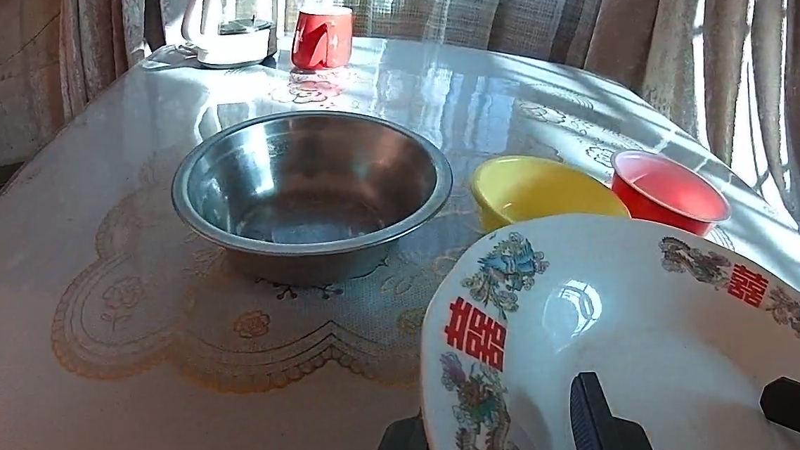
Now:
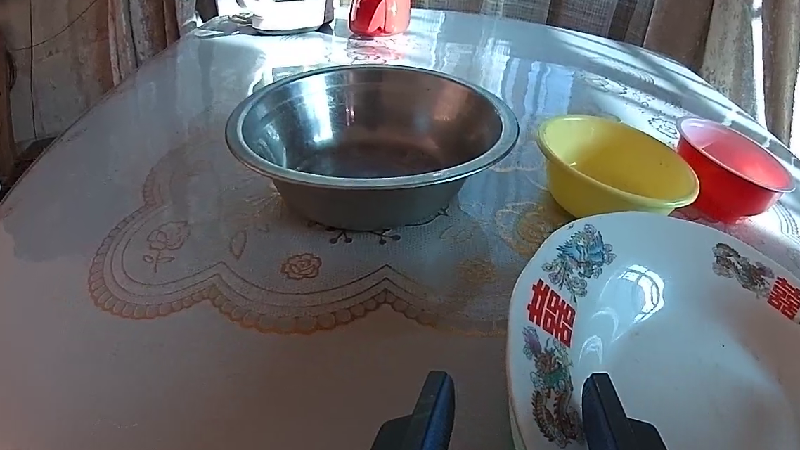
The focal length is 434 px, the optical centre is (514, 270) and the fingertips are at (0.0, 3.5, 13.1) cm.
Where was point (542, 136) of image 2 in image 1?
[476, 182]
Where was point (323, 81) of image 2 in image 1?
[263, 130]
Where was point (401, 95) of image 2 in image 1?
[340, 142]
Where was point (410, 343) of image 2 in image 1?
[357, 397]
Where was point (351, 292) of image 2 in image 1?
[299, 348]
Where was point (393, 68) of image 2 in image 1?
[332, 114]
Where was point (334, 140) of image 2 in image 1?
[275, 190]
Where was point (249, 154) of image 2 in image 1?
[194, 217]
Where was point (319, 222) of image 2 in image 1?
[265, 279]
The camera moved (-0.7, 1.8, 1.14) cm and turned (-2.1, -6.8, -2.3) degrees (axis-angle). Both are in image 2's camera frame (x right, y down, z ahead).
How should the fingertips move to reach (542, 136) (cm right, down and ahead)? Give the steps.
In image 1: (476, 182)
Lens distortion: too large to triangulate
Estimated depth ≈ 27.2 cm
Right of the camera ≈ 1.8 cm
Down from the camera ≈ -8.8 cm
From the fingertips = (right, down, depth) - fingertips = (1.8, -8.8, 27.2) - (0.0, 3.5, 13.1) = (1.8, -12.3, 14.1) cm
If I closed now, would that point be between the fingertips? no
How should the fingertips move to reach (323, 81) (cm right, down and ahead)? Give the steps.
In image 1: (263, 130)
Lens distortion: too large to triangulate
Estimated depth ≈ 26.1 cm
Right of the camera ≈ -13.4 cm
Down from the camera ≈ -13.3 cm
From the fingertips = (right, down, depth) - fingertips = (-13.4, -13.3, 26.1) - (0.0, 3.5, 13.1) = (-13.4, -16.8, 13.0) cm
If I closed now, would that point be between the fingertips? no
